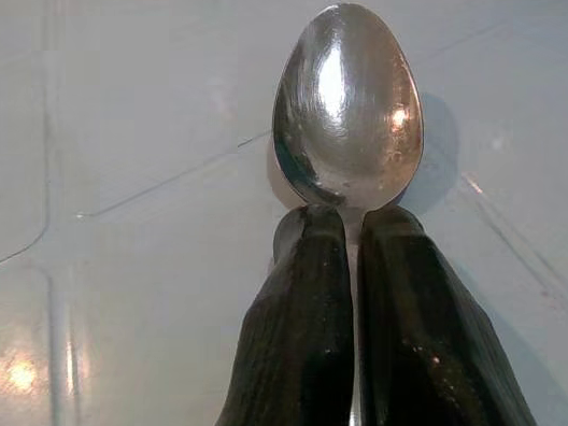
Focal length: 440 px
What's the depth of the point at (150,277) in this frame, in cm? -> 11.0 cm.
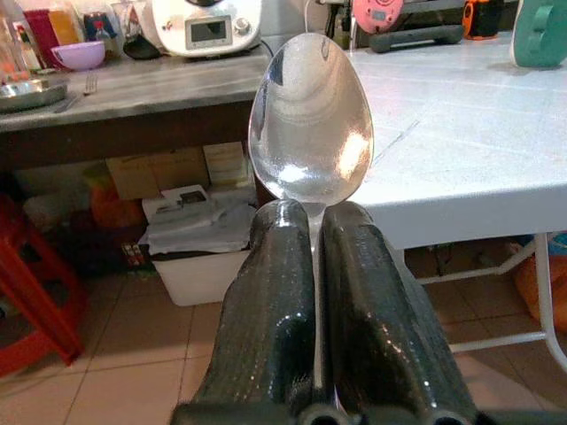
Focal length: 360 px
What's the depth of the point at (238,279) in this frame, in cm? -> 6.8 cm.
